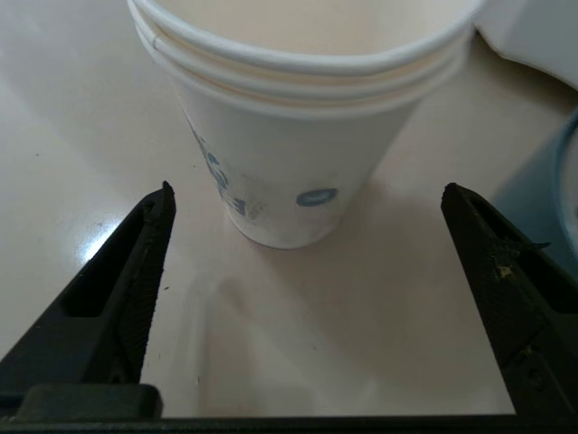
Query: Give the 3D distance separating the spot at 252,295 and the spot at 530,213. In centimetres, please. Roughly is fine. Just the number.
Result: 10
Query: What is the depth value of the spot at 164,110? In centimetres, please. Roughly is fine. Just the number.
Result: 21
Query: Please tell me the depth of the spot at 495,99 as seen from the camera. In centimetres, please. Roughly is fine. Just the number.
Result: 22
